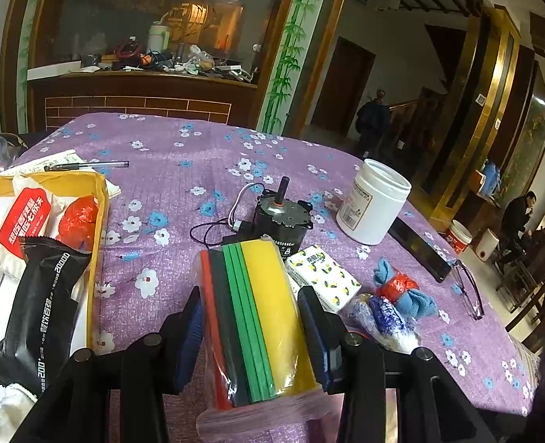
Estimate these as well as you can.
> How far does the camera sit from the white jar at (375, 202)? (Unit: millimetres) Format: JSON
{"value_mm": 317}
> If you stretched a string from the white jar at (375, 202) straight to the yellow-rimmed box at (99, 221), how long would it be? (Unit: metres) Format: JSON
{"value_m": 0.32}
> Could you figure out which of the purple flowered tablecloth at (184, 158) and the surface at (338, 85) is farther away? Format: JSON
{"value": "surface at (338, 85)"}
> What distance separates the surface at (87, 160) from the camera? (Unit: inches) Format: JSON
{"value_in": 12}
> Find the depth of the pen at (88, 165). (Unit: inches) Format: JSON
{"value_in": 12}
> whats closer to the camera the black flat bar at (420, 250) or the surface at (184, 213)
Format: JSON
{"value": "surface at (184, 213)"}
